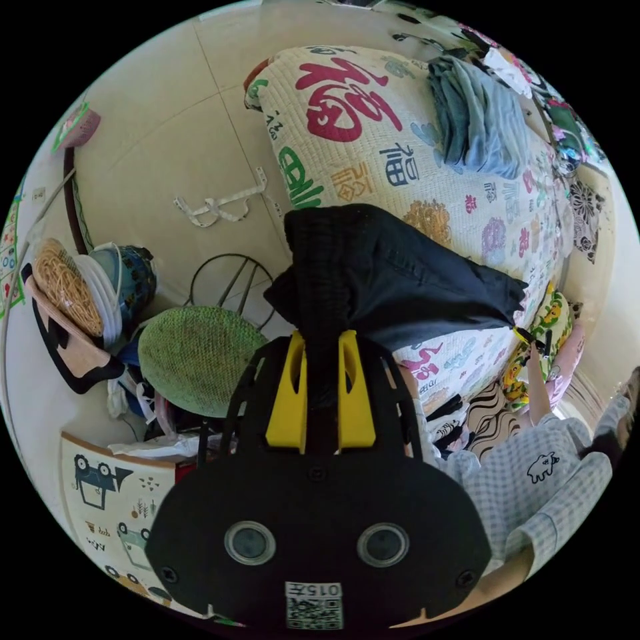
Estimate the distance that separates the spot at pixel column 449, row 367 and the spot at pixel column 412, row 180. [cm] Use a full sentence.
The straight-line distance between the spot at pixel column 449, row 367 and the spot at pixel column 412, row 180 is 53.6cm.
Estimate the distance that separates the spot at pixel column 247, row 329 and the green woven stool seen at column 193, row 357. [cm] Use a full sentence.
The straight-line distance between the spot at pixel column 247, row 329 and the green woven stool seen at column 193, row 357 is 12.0cm.
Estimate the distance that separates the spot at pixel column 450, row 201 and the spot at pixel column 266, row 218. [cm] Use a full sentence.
The straight-line distance between the spot at pixel column 450, row 201 and the spot at pixel column 266, row 218 is 54.3cm.
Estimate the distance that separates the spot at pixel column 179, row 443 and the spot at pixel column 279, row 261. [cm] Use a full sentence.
The straight-line distance between the spot at pixel column 179, row 443 and the spot at pixel column 279, row 261 is 70.1cm.
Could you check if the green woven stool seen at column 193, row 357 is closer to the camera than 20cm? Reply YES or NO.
NO
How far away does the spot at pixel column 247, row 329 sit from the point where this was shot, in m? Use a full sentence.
The spot at pixel column 247, row 329 sits 0.291m from the camera.
